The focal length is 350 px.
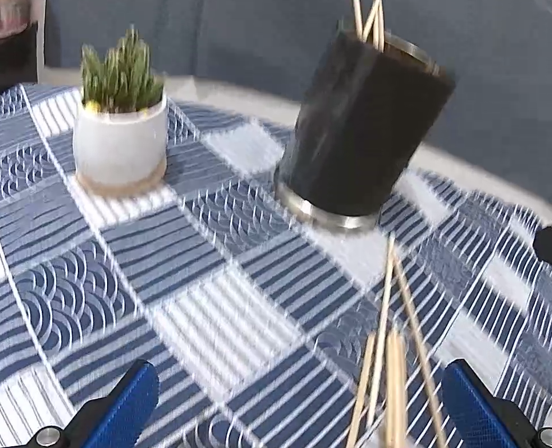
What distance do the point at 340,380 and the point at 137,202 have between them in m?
0.203

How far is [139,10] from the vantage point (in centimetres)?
36.2

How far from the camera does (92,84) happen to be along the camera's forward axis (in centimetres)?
21.3

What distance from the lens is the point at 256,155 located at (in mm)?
357

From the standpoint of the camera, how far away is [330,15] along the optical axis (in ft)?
1.222

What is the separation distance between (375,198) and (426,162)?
24.0cm

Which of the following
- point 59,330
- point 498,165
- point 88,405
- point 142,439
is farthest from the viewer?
point 498,165

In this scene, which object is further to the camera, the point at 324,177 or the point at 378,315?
the point at 324,177

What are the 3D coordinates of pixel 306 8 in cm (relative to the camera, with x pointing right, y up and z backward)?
(3.2, 26.3, -36.8)

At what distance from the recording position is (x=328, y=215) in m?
0.303

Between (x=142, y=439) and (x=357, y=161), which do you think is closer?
(x=142, y=439)

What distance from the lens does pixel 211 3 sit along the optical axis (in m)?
0.363

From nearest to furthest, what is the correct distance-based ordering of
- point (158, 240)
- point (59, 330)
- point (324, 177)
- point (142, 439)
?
point (142, 439), point (59, 330), point (158, 240), point (324, 177)

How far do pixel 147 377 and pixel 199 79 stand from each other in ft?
1.381

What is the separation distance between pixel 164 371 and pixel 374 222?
233 millimetres

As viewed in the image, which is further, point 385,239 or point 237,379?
point 385,239

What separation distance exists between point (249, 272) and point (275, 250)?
32 mm

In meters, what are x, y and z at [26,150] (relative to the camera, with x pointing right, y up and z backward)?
(-0.241, 0.078, -0.273)

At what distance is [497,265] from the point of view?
36.1 centimetres

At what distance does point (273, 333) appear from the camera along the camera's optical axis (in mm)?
222

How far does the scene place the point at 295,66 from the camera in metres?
0.425

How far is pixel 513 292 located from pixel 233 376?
1.093 feet

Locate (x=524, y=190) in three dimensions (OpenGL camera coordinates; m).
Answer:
(0.464, 0.078, -0.542)
